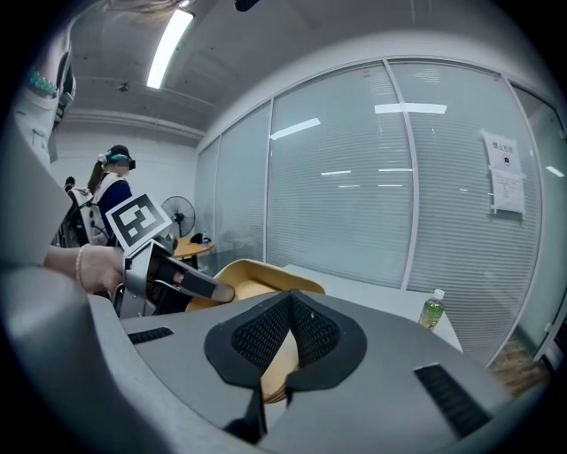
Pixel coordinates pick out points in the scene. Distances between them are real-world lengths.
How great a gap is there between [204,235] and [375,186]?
63.69 inches

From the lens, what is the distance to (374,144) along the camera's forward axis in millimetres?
659

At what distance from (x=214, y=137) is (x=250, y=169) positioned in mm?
1272

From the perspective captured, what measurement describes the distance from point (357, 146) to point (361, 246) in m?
0.617

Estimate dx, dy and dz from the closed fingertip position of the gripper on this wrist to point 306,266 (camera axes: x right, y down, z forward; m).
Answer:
(0.144, 0.254, 0.842)

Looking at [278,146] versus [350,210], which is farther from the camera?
[278,146]

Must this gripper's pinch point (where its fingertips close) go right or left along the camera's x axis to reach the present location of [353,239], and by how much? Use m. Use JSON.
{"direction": "right", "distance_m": 0.404}

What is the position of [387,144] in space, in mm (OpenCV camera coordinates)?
(585, -468, 613)

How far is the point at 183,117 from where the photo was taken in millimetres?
1933

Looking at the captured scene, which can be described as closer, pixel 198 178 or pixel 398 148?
pixel 398 148

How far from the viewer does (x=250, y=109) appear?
50.25 inches

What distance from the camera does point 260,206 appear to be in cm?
120.0

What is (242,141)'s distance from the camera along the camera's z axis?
137.2cm

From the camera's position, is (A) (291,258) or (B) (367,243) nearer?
(B) (367,243)

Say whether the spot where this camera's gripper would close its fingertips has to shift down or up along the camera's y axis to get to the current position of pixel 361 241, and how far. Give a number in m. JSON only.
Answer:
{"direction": "down", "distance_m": 0.049}

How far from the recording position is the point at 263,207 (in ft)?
3.869

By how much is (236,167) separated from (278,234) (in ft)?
3.211

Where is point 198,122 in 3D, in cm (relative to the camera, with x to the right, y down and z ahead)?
(-195.3, -222.3, 218.5)

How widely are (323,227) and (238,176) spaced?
109.7 centimetres

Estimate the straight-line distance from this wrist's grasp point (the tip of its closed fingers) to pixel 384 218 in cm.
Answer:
78.1

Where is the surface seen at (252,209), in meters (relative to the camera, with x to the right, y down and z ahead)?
(-0.352, -0.144, 1.273)

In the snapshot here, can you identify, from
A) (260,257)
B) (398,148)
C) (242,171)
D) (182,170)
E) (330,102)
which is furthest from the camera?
(182,170)

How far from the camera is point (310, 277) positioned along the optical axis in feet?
2.659

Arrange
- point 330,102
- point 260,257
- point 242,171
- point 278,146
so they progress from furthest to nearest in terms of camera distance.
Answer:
point 242,171
point 260,257
point 278,146
point 330,102

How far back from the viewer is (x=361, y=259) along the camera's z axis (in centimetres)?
73.5

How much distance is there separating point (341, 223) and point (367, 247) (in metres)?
0.215

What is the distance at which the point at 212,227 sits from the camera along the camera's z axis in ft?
5.990
